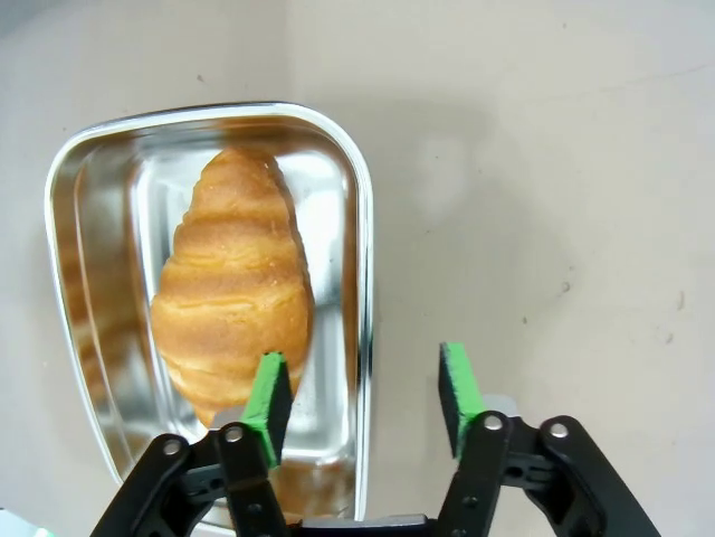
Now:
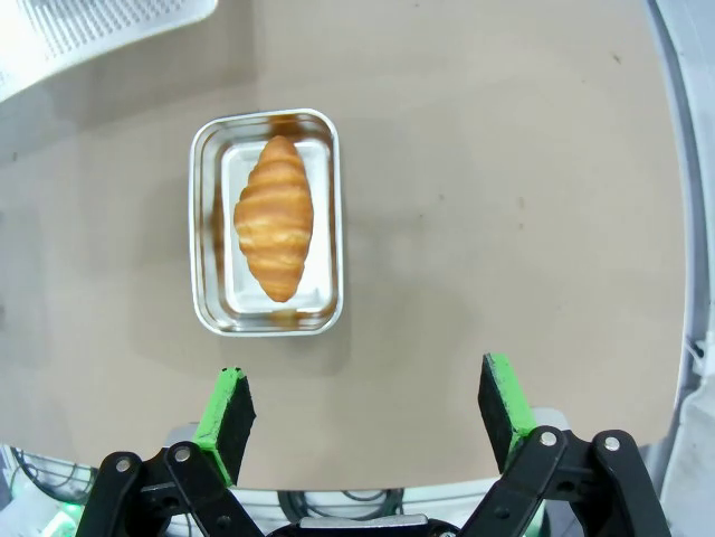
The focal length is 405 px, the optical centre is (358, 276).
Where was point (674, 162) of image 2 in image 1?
out of view
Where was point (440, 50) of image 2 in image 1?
out of view
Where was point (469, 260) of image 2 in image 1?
[582, 394]
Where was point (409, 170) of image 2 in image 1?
[515, 232]
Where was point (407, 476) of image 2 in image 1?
out of view
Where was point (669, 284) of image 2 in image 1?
out of view
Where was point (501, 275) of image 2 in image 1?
[619, 413]
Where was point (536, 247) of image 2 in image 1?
[678, 370]
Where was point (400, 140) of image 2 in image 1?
[505, 164]
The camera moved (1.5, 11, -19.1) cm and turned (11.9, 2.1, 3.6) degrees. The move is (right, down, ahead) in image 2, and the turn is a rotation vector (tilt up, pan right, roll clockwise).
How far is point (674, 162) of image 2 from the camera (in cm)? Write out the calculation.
In image 1: out of view, so can't triangulate
Depth by eye ≈ 35.8 cm
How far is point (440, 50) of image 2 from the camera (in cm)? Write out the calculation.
In image 1: out of view, so can't triangulate
Depth by eye ≈ 35.5 cm
